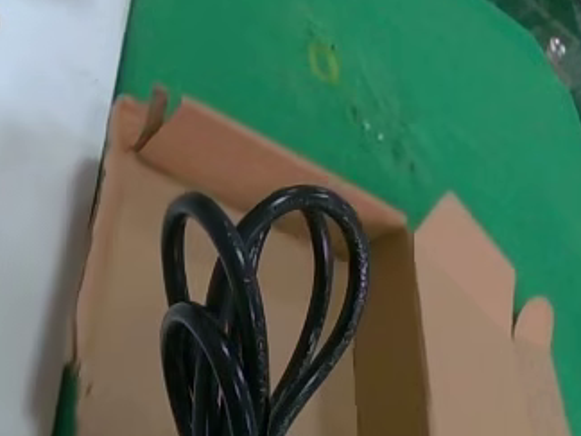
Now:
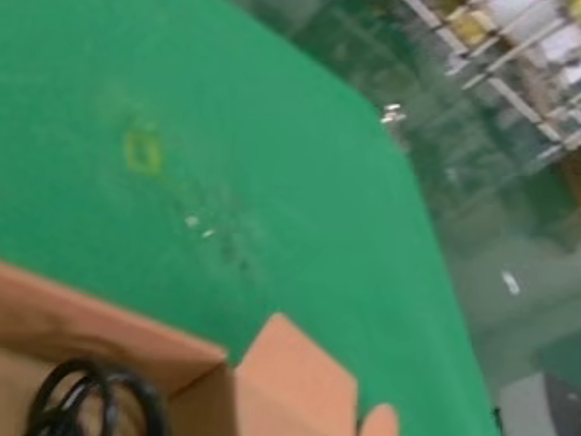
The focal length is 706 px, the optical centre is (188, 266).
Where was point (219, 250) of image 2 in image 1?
[391, 152]
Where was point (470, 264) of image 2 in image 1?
out of view
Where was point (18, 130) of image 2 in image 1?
[225, 35]
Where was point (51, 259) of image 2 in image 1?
hidden
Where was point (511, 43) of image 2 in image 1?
out of view
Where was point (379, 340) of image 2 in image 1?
[537, 248]
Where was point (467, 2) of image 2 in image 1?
out of view
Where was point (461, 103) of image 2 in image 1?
out of view
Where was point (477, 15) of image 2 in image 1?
out of view
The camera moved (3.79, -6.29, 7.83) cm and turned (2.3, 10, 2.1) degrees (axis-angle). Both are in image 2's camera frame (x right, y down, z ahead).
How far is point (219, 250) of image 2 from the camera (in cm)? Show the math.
Same point in image 1: (391, 152)
Lens distortion: small
Without the rotation = (391, 152) rotated by (-2.3, -10, -2.1) degrees = (258, 179)
Shift in y = 179 - 250 = -71 px
Pixels from centre = 179 - 266 = -87 px
Depth = (focal length * move down - pixels from centre * move ahead) / shift = (706 * (-6.29) - (-87) * 7.83) / (-71) = (-4440.74 - (-681.21)) / (-71) = -3759.53 / (-71) = 53.0 cm
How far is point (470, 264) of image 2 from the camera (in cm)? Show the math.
Same point in image 1: out of view, so can't triangulate
Depth by eye: about 311.1 cm
